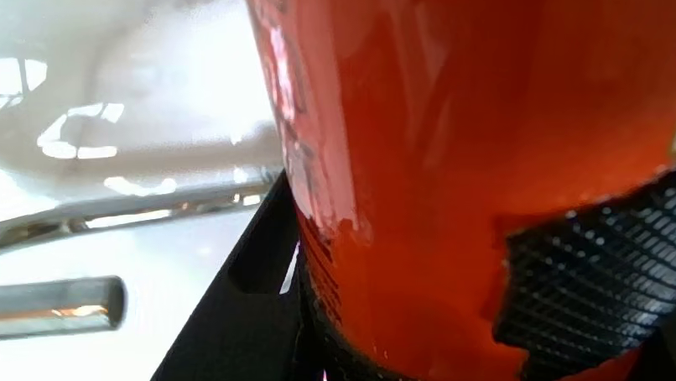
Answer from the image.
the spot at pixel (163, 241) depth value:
49.4 centimetres
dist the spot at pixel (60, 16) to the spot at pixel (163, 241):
19.5 centimetres
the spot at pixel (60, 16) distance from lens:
40.8 centimetres
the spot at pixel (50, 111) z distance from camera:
42.8 centimetres
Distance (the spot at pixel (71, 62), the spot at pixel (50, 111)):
4.0 centimetres
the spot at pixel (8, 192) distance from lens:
43.6 centimetres
